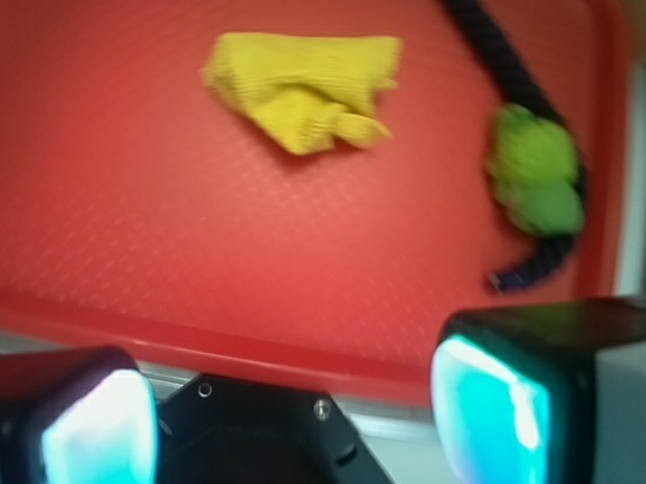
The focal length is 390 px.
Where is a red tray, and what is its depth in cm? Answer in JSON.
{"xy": [116, 209], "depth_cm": 21.1}
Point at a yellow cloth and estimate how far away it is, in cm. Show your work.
Position in the image: (307, 90)
Edges: (299, 154), (302, 38)
Apparent size = √((302 − 299)² + (154 − 38)²) = 116 px
Physical size ≈ 6.7 cm
Depth = focal length × physical size / apparent size = 390 × 6.7 / 116 = 22.5 cm
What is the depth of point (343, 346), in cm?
21.8
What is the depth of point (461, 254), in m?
0.229
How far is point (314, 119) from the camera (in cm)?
21.2
